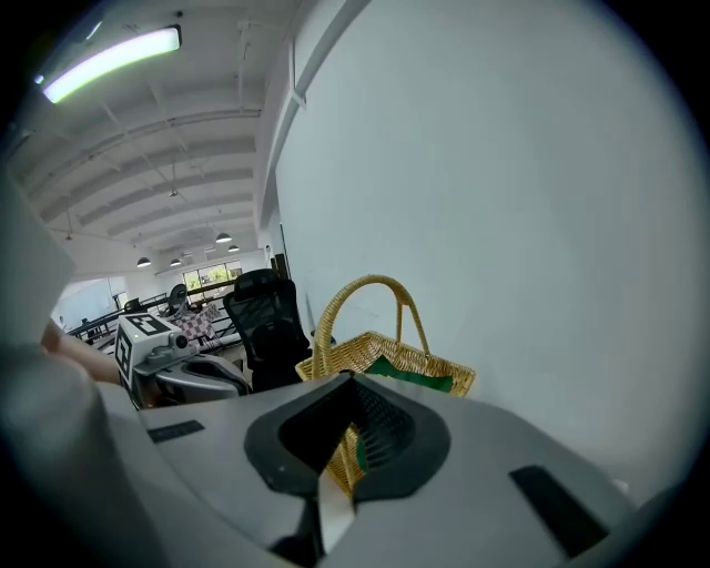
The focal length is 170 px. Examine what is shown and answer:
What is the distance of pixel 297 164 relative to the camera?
35.64 inches

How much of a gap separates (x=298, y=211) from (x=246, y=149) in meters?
3.014

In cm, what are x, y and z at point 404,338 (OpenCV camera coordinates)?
(14.7, 14.5, 47.7)

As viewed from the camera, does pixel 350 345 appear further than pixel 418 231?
No

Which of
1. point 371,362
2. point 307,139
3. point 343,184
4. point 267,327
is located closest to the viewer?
point 371,362

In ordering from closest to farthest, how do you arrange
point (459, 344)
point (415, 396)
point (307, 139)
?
point (415, 396), point (459, 344), point (307, 139)

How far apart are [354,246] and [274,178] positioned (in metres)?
1.822

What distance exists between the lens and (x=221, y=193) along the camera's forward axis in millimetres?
3429

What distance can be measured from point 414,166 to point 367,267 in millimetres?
327

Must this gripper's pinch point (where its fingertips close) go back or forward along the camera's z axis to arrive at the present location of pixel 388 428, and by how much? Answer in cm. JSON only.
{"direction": "back", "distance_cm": 3.6}

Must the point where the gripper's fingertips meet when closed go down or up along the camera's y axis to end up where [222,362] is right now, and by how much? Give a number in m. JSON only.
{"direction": "down", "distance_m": 0.046}

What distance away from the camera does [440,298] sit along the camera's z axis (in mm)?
350

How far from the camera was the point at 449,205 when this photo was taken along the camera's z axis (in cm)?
28.1

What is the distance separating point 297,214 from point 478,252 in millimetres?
1140

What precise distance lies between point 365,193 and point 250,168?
14.030ft

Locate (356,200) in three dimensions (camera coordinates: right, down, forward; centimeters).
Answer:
(0.6, -29.8, 51.9)

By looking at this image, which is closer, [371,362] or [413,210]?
[371,362]

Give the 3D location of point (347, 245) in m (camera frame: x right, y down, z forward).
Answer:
(-0.027, -0.169, 0.629)

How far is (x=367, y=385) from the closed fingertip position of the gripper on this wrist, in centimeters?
2.0

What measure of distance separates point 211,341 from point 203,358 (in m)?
2.792

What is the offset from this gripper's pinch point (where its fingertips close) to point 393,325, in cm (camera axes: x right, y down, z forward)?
(12.8, 6.0, 40.9)

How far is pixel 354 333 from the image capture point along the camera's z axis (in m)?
0.759

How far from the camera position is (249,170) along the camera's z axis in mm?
3033

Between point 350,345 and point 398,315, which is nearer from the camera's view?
point 398,315

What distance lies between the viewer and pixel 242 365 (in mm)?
818

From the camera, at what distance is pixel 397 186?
1.215 feet

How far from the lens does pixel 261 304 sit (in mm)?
1095
